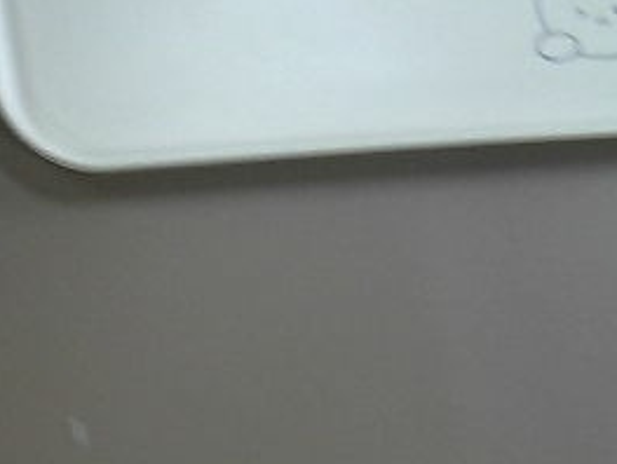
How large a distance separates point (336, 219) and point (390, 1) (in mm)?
93

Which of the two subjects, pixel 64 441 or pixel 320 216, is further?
pixel 320 216

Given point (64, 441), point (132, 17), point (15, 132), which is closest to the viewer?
point (64, 441)

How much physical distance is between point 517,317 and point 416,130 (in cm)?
7.9

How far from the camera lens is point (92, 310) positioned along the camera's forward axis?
36.6 cm

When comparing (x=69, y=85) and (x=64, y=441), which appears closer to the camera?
(x=64, y=441)

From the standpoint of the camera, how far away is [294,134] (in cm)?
40.7

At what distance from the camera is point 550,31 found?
462 millimetres

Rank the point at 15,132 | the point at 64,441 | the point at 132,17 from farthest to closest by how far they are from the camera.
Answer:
the point at 132,17 > the point at 15,132 > the point at 64,441

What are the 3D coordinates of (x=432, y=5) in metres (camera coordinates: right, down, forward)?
(0.047, -0.087, 0.448)

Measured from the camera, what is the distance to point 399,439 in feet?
1.27

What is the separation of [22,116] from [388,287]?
5.68 inches

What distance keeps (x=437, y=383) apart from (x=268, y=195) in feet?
0.30

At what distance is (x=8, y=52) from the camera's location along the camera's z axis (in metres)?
0.38

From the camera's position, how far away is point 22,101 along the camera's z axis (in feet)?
1.24

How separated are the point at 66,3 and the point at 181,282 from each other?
0.11m

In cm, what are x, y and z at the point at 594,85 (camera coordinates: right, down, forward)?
(11.1, -5.6, 46.0)

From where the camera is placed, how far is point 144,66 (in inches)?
15.67

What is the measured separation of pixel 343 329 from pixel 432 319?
35 mm

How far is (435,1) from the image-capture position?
1.471 feet

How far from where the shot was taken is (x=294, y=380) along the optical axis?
15.05 inches

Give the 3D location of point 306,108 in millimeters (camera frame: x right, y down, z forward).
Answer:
(-1, -45, 414)
